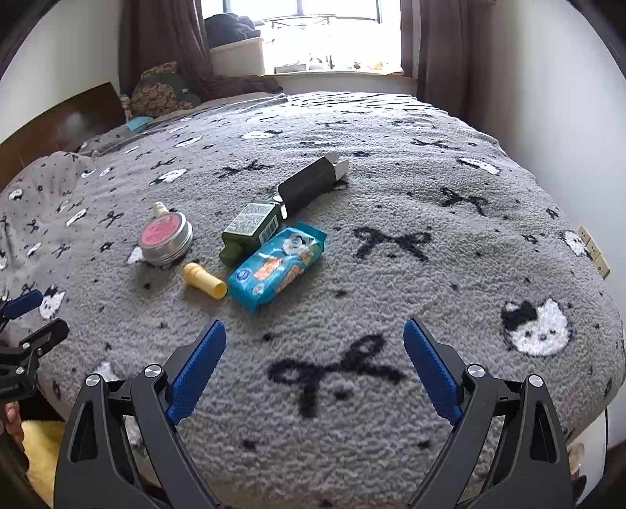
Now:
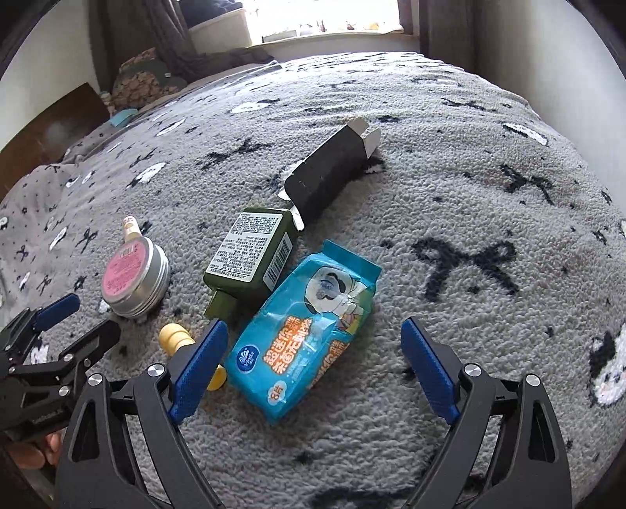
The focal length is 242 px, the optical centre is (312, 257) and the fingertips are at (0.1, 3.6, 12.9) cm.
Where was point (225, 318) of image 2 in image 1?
[233, 257]
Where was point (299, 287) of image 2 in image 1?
[279, 242]
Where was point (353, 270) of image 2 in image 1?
[311, 235]
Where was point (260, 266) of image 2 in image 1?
[258, 229]
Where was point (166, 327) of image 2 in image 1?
[188, 265]
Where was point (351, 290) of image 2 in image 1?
[308, 244]
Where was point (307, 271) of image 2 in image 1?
[284, 235]
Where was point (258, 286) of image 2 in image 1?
[255, 239]
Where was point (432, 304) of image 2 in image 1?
[360, 259]
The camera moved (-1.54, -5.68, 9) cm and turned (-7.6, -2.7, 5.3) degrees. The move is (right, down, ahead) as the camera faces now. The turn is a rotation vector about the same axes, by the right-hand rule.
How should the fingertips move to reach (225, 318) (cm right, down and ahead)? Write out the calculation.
Match in image 1: (233, 257)
Lens distortion: small
Without the rotation = (233, 257) rotated by (7.6, 2.7, -5.3) degrees = (244, 232)
Parallax in y = 232 − 318 = -86 px
Pixels from centre = 232 − 257 = -25 px
Depth = (focal length × move down − pixels from centre × move ahead) / parallax = (242 × (-5.68) − (-25) × 9) / (-86) = (-1374.56 − (-225)) / (-86) = -1149.56 / (-86) = 13.4 cm
Right of the camera ≈ -5.1 cm
Down from the camera ≈ 3.6 cm
Offset = (right, down, depth) − fingertips = (-5.1, 3.6, 13.4) − (0.1, 3.6, 12.9) = (-5.2, 0.0, 0.5) cm
Is that point where the fingertips would close? no
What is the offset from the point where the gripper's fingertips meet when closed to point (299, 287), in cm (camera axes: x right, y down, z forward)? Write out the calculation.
Match in image 1: (279, 242)
Lens distortion: small
Without the rotation = (279, 242) rotated by (7.6, 2.7, -5.3) degrees = (287, 212)
Parallax in y = 212 − 287 = -75 px
Pixels from centre = 212 − 257 = -45 px
Depth = (focal length × move down − pixels from centre × move ahead) / parallax = (242 × (-5.68) − (-45) × 9) / (-75) = (-1374.56 − (-405)) / (-75) = -969.56 / (-75) = 12.9 cm
Right of the camera = (x − centre x) × depth / focal length = (299 − 312) × 12.9 / 242 = -0.7 cm
Down from the camera = (y − centre y) × depth / focal length = (287 − 257) × 12.9 / 242 = 1.6 cm
Offset = (right, down, depth) − fingertips = (-0.7, 1.6, 12.9) − (0.1, 3.6, 12.9) = (-0.8, -2.0, 0.0) cm
Is that point where the fingertips would close? no
